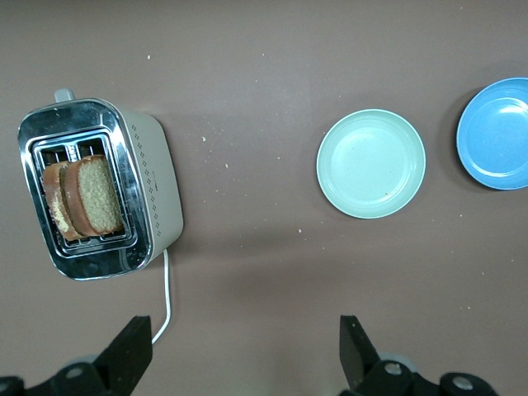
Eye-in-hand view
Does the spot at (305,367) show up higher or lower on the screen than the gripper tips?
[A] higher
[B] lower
B
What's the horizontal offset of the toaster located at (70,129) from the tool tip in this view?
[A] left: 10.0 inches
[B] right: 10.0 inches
A
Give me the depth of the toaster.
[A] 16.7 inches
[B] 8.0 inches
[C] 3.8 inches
A
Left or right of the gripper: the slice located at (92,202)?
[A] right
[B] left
B
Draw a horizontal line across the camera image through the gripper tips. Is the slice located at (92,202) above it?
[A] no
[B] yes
B
